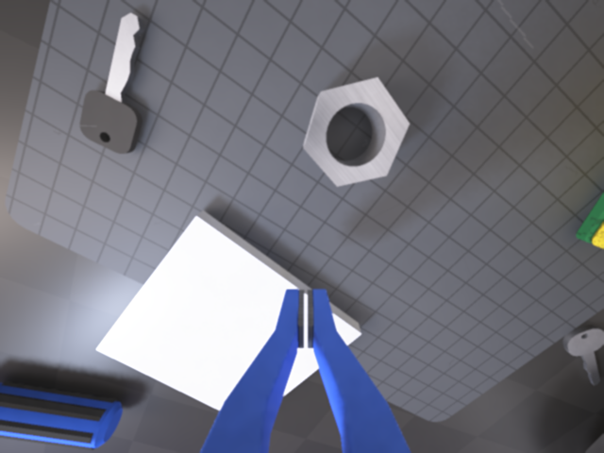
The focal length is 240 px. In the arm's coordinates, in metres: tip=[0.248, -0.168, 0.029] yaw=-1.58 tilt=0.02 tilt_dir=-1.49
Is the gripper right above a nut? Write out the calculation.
Nut: at (382, 131)
Going straight down, the gripper lands at: (304, 269)
Offset right in the image ≈ 0.027 m
Offset up in the image ≈ 0.065 m
Image right, in the arm's axes = (cos(yaw), sin(yaw)) = (cos(-1.58), sin(-1.58)) = (-0.009, -1.000)
Image up, in the arm's axes = (-sin(yaw), cos(yaw)) = (1.000, -0.009)
Move = offset right × image right + offset up × image up = 0.027 × (-0.009, -1.000) + 0.065 × (1.000, -0.009) = (0.065, -0.028) m
Goal = tip + move = (0.248, -0.168) + (0.065, -0.028) = (0.313, -0.196) m
Length of the move = √(0.065² + (-0.028)²) = 0.071 m
Lined up (within 0.02 m)? 0.071 ≥ 0.02, so no
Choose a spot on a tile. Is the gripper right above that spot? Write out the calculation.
Tile: at (209, 315)
Going straight down, the gripper lands at: (304, 269)
Offset right in the image ≈ -0.049 m
Offset up in the image ≈ -0.022 m
Image right, in the arm's axes = (cos(yaw), sin(yaw)) = (cos(-1.58), sin(-1.58)) = (-0.009, -1.000)
Image up, in the arm's axes = (-sin(yaw), cos(yaw)) = (1.000, -0.009)
Move = offset right × image right + offset up × image up = -0.049 × (-0.009, -1.000) + (-0.022) × (1.000, -0.009) = (-0.022, 0.049) m
Goal = tip + move = (0.248, -0.168) + (-0.022, 0.049) = (0.226, -0.119) m
Length of the move = √((-0.022)² + 0.049²) = 0.054 m
Lined up (within 0.02 m)? 0.054 ≥ 0.02, so no
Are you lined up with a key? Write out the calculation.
Key: at (113, 101)
Going straight down, the gripper lands at: (304, 269)
Offset right in the image ≈ -0.072 m
Offset up in the image ≈ 0.076 m
Image right, in the arm's axes = (cos(yaw), sin(yaw)) = (cos(-1.58), sin(-1.58)) = (-0.009, -1.000)
Image up, in the arm's axes = (-sin(yaw), cos(yaw)) = (1.000, -0.009)
Move = offset right × image right + offset up × image up = -0.072 × (-0.009, -1.000) + 0.076 × (1.000, -0.009) = (0.077, 0.071) m
Goal = tip + move = (0.248, -0.168) + (0.077, 0.071) = (0.325, -0.097) m
Length of the move = √(0.077² + 0.071²) = 0.105 m
Lined up (within 0.02 m)? 0.105 ≥ 0.02, so no
